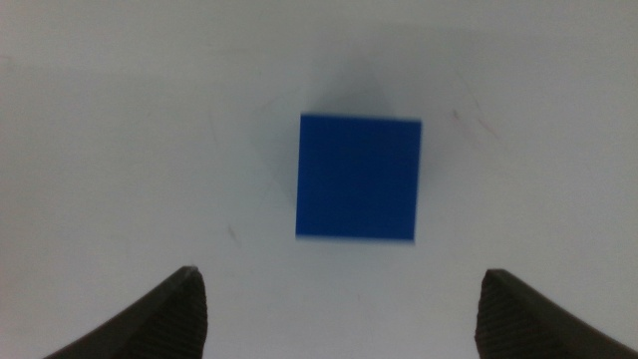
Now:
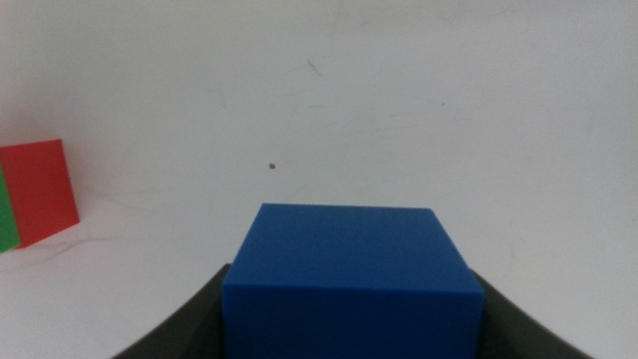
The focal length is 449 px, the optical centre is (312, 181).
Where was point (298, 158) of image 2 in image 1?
hidden
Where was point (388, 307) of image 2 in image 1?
moved
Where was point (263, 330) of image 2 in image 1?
moved
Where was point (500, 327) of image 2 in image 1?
on the gripper
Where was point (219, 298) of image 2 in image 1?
on the gripper
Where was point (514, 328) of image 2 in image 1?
on the gripper
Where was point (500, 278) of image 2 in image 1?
out of view
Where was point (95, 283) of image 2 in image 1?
out of view
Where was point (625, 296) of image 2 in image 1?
out of view
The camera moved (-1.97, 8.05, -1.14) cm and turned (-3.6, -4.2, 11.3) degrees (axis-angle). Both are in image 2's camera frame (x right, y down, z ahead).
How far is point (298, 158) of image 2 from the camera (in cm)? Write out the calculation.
Same point in image 1: hidden, so can't triangulate
Estimated depth ≈ 26.1 cm
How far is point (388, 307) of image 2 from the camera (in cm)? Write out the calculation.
Same point in image 1: it moved, so can't triangulate
Estimated depth ≈ 8.6 cm
